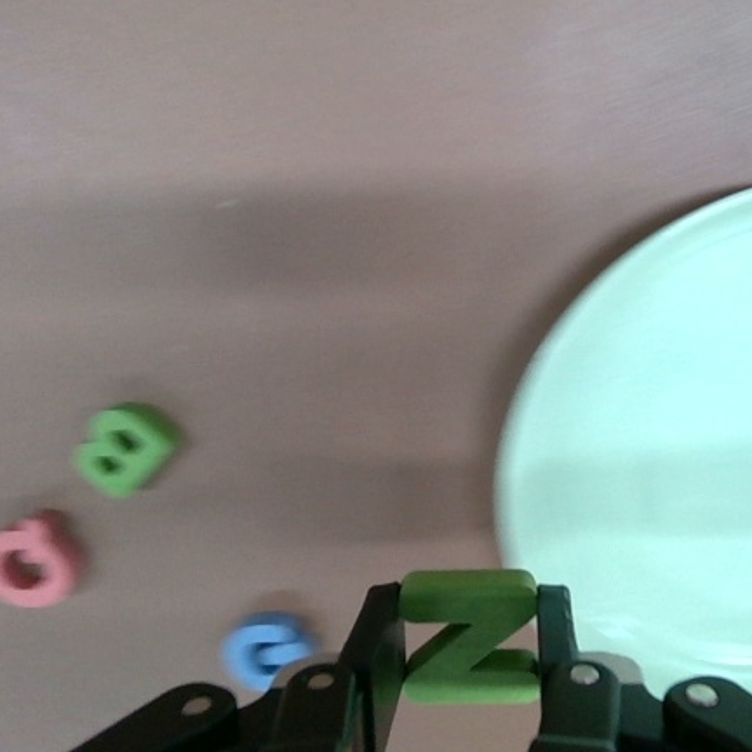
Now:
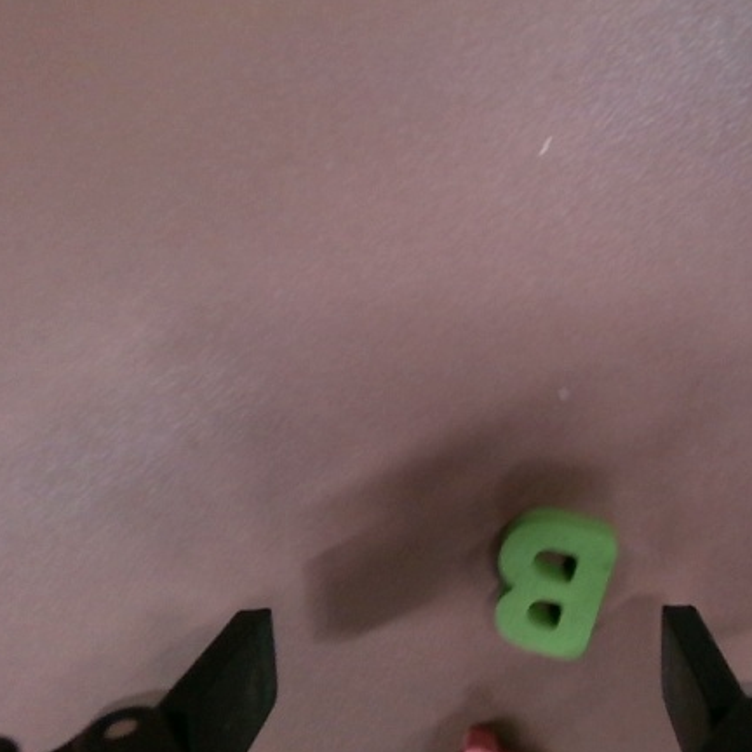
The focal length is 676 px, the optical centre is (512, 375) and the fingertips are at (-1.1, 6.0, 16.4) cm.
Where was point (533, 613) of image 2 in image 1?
[95, 461]
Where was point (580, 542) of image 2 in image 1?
[141, 436]
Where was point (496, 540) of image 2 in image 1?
[100, 410]
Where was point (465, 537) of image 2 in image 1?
[85, 398]
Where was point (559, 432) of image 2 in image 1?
[166, 369]
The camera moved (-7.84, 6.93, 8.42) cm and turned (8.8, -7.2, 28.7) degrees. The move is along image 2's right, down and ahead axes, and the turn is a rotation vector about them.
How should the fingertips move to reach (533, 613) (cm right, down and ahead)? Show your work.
Match in image 1: (95, 461)
Lens distortion: small
Without the rotation = (95, 461) rotated by (-8.8, 7.2, -28.7) degrees = (298, 727)
Shift in x = 298 - 533 = -235 px
Pixels from centre = 298 - 512 = -214 px
Depth = (focal length * move right - pixels from centre * move ahead) / shift = (676 * (-7.84) - (-214) * 8.42) / (-235) = (-5299.84 - (-1801.88)) / (-235) = -3497.96 / (-235) = 14.9 cm
Right of the camera = (x - centre x) * depth / focal length = (533 - 512) * 14.9 / 676 = 0.5 cm
Down from the camera = (y - centre y) * depth / focal length = (613 - 375) * 14.9 / 676 = 5.2 cm
From the fingertips = (right, down, depth) - fingertips = (0.5, 5.2, 14.9) - (-1.1, 6.0, 16.4) = (1.6, -0.8, -1.5) cm
Is that point where the fingertips would close? yes
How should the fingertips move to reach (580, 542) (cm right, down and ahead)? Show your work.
Match in image 1: (141, 436)
Lens distortion: small
Without the rotation = (141, 436) rotated by (-8.8, 7.2, -28.7) degrees = (326, 683)
Shift in x = 326 - 580 = -254 px
Pixels from centre = 326 - 512 = -186 px
Depth = (focal length * move right - pixels from centre * move ahead) / shift = (676 * (-7.84) - (-186) * 8.42) / (-254) = (-5299.84 - (-1566.12)) / (-254) = -3733.72 / (-254) = 14.7 cm
Right of the camera = (x - centre x) * depth / focal length = (580 - 512) * 14.7 / 676 = 1.5 cm
Down from the camera = (y - centre y) * depth / focal length = (542 - 375) * 14.7 / 676 = 3.6 cm
From the fingertips = (right, down, depth) - fingertips = (1.5, 3.6, 14.7) - (-1.1, 6.0, 16.4) = (2.6, -2.4, -1.7) cm
Is that point where the fingertips would close? no
